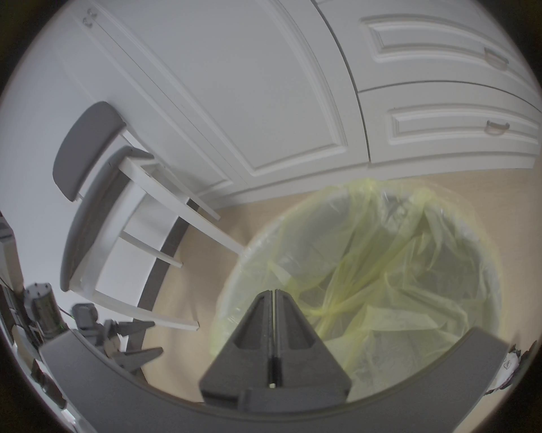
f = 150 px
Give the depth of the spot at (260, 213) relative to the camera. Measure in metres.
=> Estimated at 0.568 metres.
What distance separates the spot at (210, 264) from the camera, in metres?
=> The camera is 0.555 metres from the spot at (210, 264).
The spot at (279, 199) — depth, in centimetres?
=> 55.8 centimetres from the camera.
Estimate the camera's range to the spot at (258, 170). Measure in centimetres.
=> Looks like 46.0 centimetres.
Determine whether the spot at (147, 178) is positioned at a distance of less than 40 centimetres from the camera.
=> yes
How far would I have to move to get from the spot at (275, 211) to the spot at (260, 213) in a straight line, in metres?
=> ~0.068 metres
